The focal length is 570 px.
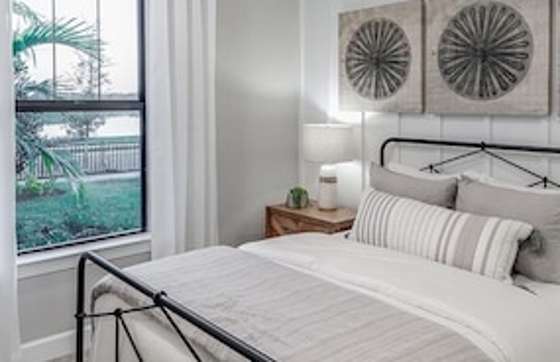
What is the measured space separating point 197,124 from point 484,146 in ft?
5.78

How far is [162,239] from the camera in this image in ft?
11.7

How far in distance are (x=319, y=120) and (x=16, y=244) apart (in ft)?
7.13

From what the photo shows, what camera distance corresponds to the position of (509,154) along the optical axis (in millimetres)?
3051

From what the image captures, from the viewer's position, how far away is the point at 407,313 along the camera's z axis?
1911 millimetres

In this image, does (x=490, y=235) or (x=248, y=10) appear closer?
(x=490, y=235)

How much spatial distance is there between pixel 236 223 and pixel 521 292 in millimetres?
2263

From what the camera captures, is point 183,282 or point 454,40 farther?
point 454,40

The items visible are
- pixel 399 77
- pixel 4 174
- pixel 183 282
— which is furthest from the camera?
pixel 399 77

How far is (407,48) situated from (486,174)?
0.92 m

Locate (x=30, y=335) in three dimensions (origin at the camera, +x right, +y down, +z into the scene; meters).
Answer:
(-1.41, 0.87, 3.25)

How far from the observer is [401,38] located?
3.49 m

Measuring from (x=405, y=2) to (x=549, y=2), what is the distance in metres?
0.89

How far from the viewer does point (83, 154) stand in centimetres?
352

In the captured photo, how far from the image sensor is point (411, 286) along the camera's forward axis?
2.19 m

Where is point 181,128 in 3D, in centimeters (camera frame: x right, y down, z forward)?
(-62, -33, 358)

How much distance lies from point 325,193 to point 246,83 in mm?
969

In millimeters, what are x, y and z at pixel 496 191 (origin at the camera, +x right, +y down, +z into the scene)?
(1020, 49, 2642)

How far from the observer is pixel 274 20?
4.14m

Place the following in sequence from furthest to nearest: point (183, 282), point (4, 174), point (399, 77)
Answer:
point (399, 77)
point (4, 174)
point (183, 282)

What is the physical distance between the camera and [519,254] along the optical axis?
8.02 ft

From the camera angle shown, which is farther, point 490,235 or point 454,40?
point 454,40

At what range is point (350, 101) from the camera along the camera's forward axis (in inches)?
152
